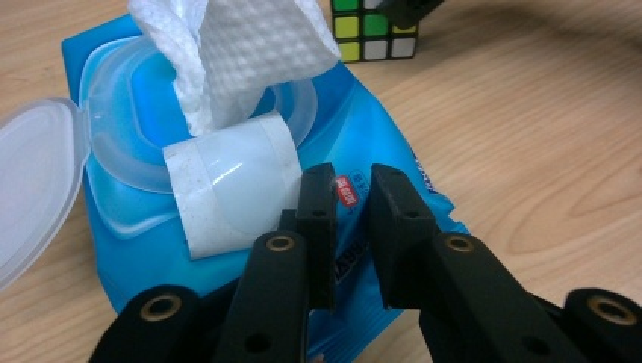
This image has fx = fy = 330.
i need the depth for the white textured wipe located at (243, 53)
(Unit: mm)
approx. 95 mm
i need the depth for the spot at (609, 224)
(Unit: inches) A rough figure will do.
approx. 6 in
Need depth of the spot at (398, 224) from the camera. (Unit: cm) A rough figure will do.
approx. 8 cm
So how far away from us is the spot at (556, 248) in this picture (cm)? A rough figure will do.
approx. 15 cm
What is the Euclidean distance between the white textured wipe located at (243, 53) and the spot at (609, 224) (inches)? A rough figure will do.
approx. 7 in
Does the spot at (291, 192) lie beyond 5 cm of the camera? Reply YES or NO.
YES
